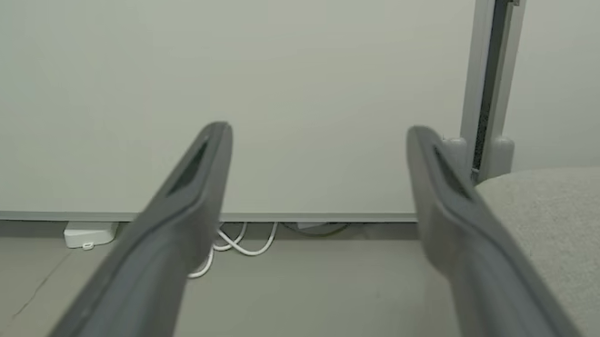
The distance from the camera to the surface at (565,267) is 33.3 centimeters.
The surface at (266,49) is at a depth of 70.1 centimeters.
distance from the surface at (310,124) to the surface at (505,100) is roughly 33.0 centimeters
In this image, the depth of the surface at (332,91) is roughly 73.0 centimeters.
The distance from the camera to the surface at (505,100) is 71.4 centimeters.
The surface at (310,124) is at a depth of 76.4 centimeters.
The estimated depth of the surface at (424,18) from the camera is 65.6 centimeters.
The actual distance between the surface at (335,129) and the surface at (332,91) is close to 7.1 centimeters.
